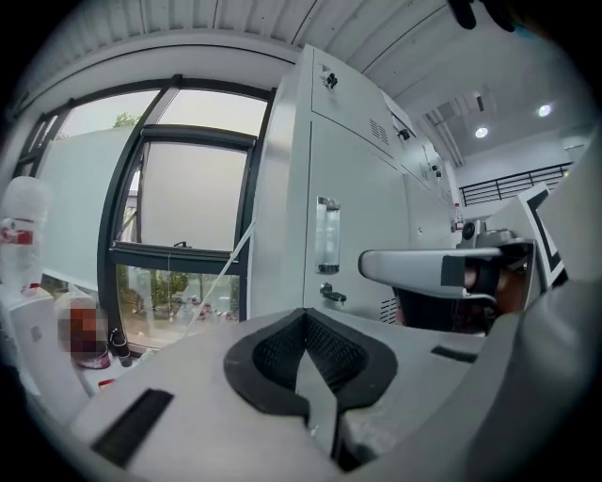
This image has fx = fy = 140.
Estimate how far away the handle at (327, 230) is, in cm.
20.3
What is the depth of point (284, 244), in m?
0.172
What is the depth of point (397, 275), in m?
0.083
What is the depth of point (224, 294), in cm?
87.0
